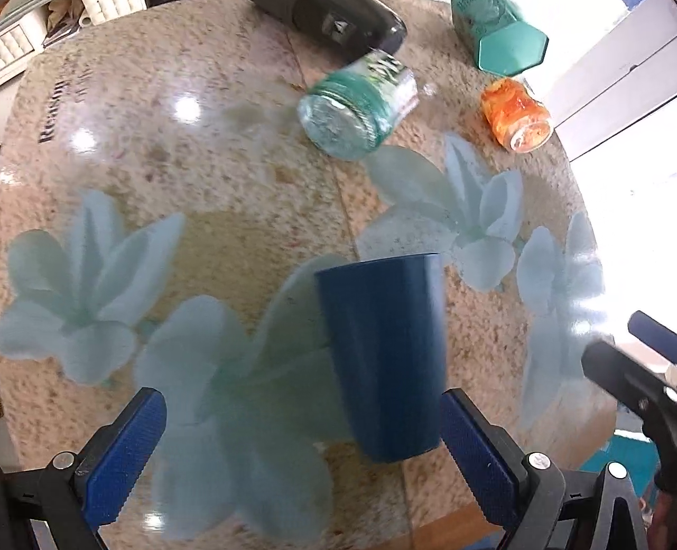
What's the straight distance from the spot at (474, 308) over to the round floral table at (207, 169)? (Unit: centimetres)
24

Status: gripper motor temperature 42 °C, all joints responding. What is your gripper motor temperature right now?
My gripper motor temperature is 42 °C.

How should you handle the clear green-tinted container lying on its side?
Grip it gently around its sides and keep it from rolling off the table.

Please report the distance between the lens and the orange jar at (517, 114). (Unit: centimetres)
24

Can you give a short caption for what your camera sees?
A robot gripper reaches toward a dark blue cup on a flower-patterned table with several containers behind it.

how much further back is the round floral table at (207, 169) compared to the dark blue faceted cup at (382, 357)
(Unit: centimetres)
6

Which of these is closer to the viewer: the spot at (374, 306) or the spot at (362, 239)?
spot at (374, 306)

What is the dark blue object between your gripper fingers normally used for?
It looks like a cup, which is normally used for holding drinks.

